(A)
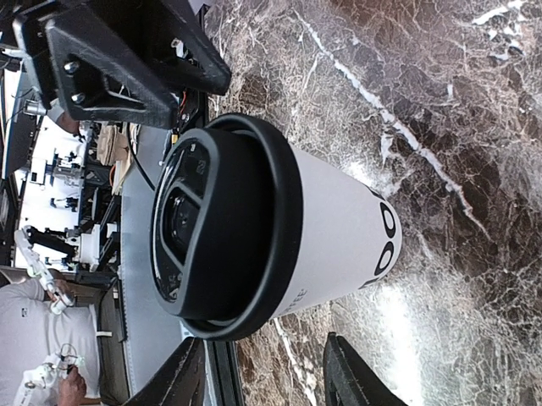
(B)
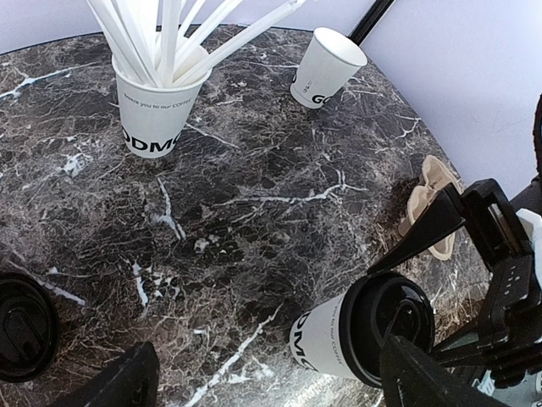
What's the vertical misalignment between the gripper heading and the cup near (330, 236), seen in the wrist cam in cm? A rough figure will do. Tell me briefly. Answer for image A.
Looks like 4 centimetres up.

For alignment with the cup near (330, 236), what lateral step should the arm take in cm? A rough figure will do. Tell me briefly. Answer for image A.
About 2 centimetres right, I think.

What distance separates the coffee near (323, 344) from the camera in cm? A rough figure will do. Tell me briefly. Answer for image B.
Close to 19 centimetres.

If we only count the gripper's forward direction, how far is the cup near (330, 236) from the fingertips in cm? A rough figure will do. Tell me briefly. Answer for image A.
2 centimetres along the approach axis.

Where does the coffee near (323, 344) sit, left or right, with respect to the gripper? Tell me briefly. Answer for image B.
Pretty sure it's right.

